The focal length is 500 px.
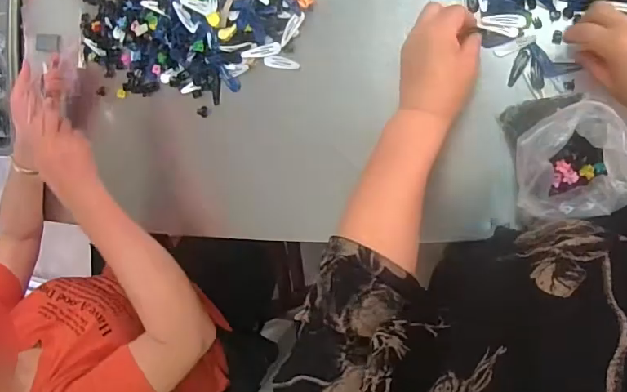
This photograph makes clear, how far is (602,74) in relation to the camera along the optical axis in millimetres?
370

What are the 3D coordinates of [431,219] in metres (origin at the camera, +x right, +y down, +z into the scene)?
(0.145, 0.030, 0.613)

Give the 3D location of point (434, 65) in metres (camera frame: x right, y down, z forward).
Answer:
(0.107, -0.118, 0.431)

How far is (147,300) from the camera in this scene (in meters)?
0.602

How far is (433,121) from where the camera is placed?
0.438 metres

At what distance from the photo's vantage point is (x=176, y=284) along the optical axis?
60.5cm

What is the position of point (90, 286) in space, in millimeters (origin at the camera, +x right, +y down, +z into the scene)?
(-390, 162, 792)

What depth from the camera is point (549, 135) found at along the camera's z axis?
367mm

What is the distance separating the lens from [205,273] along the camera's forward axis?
3.860 feet

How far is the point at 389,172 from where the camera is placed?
1.440 feet

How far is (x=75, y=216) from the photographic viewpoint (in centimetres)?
59.6

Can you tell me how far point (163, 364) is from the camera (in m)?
0.603
